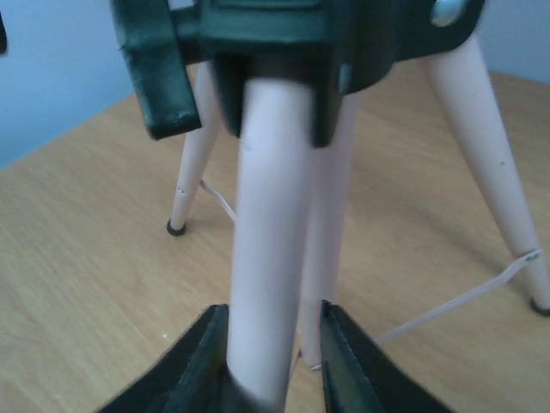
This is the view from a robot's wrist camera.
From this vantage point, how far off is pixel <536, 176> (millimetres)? 370 millimetres
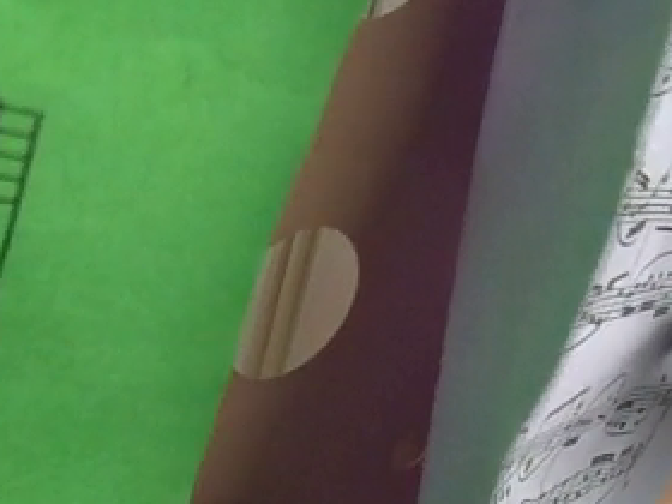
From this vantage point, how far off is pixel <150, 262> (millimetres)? 82 millimetres
